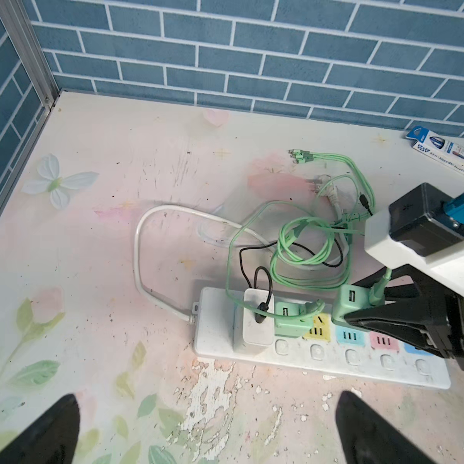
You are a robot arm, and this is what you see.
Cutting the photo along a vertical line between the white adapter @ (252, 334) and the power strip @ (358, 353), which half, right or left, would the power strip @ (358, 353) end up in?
right

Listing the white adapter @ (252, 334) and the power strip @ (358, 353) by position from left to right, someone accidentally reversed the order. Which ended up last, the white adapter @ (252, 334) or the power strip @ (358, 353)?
the white adapter

